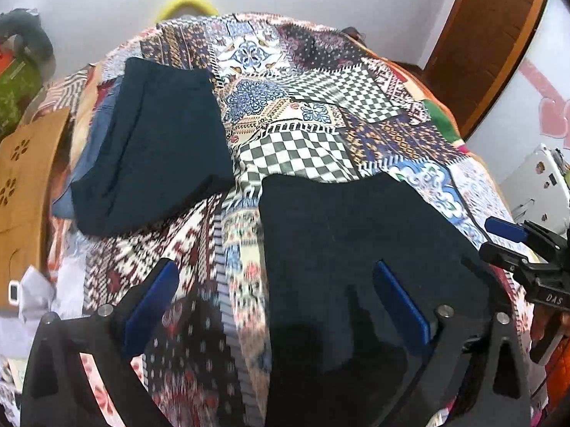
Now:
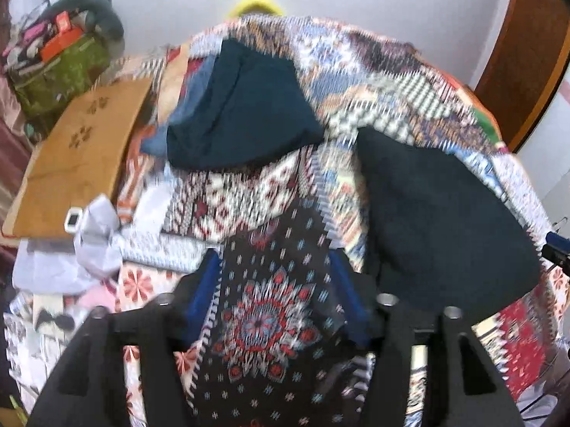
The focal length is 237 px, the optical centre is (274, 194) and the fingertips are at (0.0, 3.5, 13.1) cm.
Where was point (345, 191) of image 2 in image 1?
[251, 273]
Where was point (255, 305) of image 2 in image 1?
[175, 397]
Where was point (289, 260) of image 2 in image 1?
[193, 362]
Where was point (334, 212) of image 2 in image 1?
[235, 308]
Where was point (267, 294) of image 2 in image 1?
[182, 389]
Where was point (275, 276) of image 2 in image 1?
[186, 373]
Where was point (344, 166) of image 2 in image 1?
[248, 236]
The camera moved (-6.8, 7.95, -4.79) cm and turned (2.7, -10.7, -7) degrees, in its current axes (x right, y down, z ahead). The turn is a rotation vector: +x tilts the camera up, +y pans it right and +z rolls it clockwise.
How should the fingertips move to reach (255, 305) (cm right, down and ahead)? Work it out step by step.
In image 1: (175, 397)
Lens distortion: too large to triangulate
Estimated depth ≈ 17.3 cm
Right of the camera ≈ -1.5 cm
Down from the camera ≈ 8.9 cm
Offset = (right, down, depth) - fingertips = (-1.5, 8.9, 17.3) - (0.0, 3.5, 13.1) = (-1.5, 5.4, 4.2) cm
Would closing now pinch that exact spot? no
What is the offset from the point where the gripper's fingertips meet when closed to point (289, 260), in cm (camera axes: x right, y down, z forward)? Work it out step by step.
In image 1: (193, 362)
Lens distortion: too large to triangulate
Estimated depth ≈ 18.8 cm
Right of the camera ≈ 1.2 cm
Down from the camera ≈ 5.5 cm
Offset = (right, down, depth) - fingertips = (1.2, 5.5, 18.8) - (0.0, 3.5, 13.1) = (1.2, 2.0, 5.7) cm
Would closing now pinch that exact spot? no
